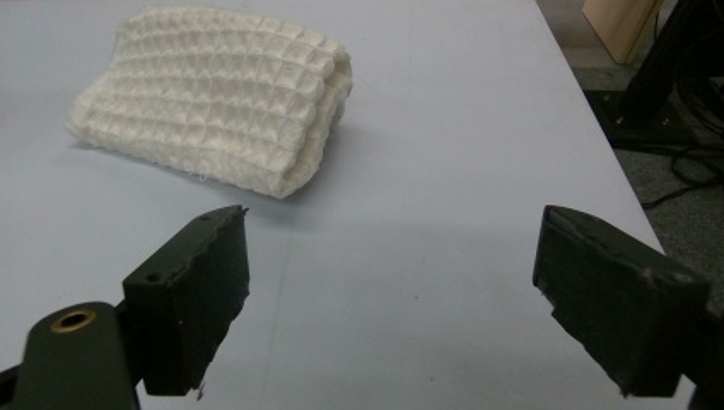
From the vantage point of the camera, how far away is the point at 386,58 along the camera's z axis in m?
0.265

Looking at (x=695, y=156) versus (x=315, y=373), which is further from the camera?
(x=695, y=156)

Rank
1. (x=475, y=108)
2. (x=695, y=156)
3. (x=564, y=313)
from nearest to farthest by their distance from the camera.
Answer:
(x=564, y=313)
(x=475, y=108)
(x=695, y=156)

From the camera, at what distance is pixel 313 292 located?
0.473ft

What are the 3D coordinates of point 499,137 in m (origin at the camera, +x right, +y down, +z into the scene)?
(0.074, -0.036, 0.198)

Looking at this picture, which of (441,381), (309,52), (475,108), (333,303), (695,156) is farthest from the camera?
(695,156)

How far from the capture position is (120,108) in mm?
204

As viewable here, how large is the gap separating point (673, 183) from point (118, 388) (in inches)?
56.94

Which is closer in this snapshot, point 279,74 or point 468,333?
point 468,333

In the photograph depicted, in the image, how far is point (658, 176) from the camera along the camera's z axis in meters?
1.135

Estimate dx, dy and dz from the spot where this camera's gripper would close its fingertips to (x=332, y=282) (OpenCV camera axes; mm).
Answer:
(-20, 24, 34)

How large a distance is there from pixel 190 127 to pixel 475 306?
156 mm

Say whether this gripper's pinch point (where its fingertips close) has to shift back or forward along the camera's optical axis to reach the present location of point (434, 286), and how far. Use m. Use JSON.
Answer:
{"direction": "forward", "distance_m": 0.030}

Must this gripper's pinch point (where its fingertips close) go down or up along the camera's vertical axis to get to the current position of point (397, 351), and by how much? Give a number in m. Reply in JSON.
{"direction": "down", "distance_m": 0.044}

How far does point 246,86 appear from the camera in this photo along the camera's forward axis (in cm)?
17.2

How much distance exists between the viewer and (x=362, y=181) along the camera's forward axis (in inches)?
7.21

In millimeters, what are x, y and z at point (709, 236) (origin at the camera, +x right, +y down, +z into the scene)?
(925, 85, 980)

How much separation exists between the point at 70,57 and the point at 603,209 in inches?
15.55

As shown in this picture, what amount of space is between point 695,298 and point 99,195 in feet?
0.756

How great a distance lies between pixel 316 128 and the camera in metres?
0.167

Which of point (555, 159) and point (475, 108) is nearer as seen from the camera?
point (555, 159)

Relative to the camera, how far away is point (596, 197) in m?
0.165

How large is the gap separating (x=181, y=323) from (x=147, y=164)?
0.169 meters

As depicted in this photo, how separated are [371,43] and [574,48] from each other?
173.1 cm

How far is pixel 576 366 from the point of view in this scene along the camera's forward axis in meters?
0.119

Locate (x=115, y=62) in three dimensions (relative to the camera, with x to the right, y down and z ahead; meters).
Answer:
(-0.144, -0.083, 0.215)

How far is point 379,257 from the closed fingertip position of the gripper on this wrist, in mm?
43
